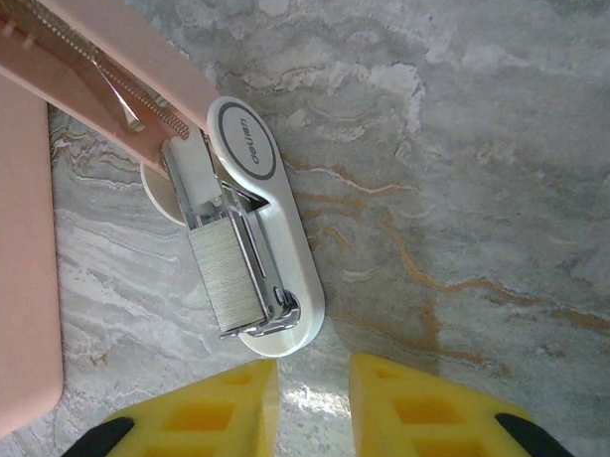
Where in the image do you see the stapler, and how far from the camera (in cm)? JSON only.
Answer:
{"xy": [285, 237], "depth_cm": 9.8}

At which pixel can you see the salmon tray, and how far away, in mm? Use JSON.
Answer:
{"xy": [20, 237], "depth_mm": 152}

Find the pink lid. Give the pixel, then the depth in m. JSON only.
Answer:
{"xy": [129, 59], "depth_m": 0.071}

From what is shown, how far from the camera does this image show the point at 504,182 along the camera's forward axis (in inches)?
3.19

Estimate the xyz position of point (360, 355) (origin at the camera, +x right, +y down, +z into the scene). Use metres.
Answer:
(0.013, 0.029, 0.090)

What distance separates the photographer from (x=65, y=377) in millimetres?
167

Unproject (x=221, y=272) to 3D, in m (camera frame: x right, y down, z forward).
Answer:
(-0.021, 0.011, 0.096)

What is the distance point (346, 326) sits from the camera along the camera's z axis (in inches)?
3.95

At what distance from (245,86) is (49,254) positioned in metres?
0.115

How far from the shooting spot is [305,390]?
10.7cm

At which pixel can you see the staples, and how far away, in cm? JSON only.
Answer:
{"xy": [227, 277], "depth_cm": 9.5}

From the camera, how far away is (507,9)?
8.0 cm

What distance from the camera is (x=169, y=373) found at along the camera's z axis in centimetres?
13.4

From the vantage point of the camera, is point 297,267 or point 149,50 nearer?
point 149,50

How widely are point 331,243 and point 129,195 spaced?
0.273 ft

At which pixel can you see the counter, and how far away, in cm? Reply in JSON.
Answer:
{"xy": [507, 188], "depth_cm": 8.1}

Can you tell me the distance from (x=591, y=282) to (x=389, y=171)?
0.154ft

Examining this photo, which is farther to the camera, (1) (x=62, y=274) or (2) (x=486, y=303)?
(1) (x=62, y=274)

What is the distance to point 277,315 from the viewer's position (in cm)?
9.4

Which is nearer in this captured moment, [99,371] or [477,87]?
[477,87]

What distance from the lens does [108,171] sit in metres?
0.148

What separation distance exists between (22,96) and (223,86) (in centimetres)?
9.6
